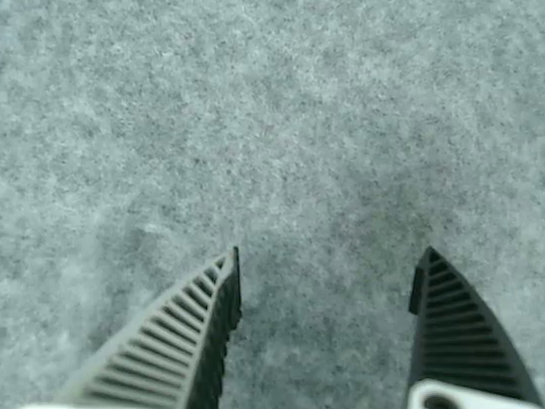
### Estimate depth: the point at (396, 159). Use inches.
5.8

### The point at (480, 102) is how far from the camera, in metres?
0.155

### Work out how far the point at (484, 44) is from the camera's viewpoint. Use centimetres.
15.9

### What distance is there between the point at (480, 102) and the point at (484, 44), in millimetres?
22

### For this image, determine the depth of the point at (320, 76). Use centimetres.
14.7

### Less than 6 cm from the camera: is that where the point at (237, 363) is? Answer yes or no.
No.

